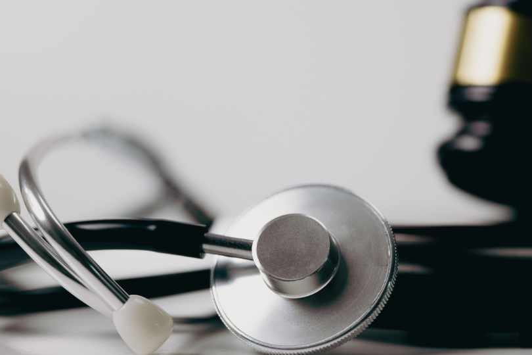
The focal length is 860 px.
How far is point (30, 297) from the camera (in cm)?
27.4
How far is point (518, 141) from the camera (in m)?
0.262
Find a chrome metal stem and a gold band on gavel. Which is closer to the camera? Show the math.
Chrome metal stem: pixel (227, 246), depth ≈ 22.0 cm
Gold band on gavel: pixel (529, 54), depth ≈ 25.4 cm
Comparison: 22.0 < 25.4
Answer: chrome metal stem
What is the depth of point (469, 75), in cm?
26.2
